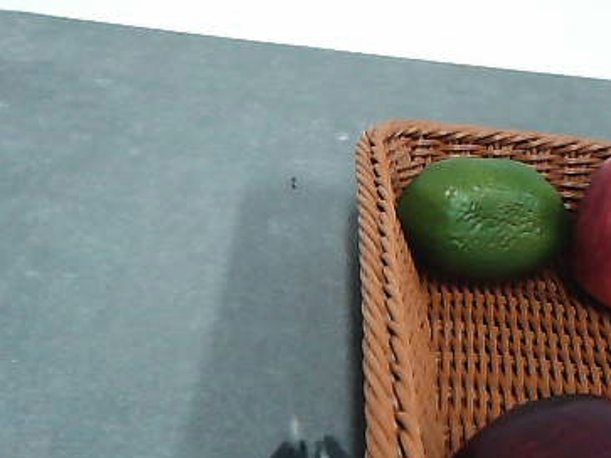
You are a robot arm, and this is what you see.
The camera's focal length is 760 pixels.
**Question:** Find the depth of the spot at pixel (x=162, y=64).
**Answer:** about 65.0 centimeters

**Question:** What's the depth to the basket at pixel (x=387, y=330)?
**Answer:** about 24.4 centimeters

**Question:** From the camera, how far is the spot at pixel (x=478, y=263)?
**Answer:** about 34.7 centimeters

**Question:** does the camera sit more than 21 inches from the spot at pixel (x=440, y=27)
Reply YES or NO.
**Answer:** YES

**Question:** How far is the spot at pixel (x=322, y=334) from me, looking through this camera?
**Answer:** about 34.1 centimeters

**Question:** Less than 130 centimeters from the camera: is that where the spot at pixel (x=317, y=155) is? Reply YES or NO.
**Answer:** YES

